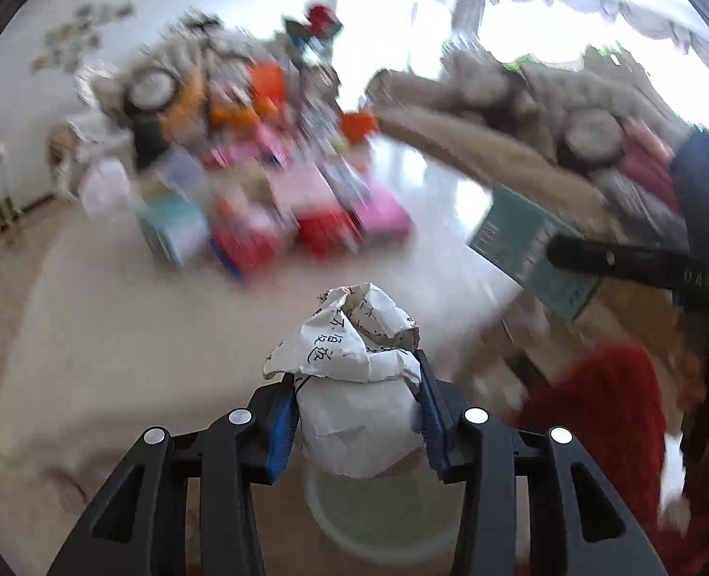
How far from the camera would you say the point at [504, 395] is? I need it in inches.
24 in or so.

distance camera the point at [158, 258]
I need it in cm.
It's roughly 27 cm from the lens.

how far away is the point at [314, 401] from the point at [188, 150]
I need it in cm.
About 69 cm, straight-line.

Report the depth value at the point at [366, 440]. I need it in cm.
Maybe 9 cm.

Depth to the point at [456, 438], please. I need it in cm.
Around 7 cm.

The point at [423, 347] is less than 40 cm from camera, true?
Yep

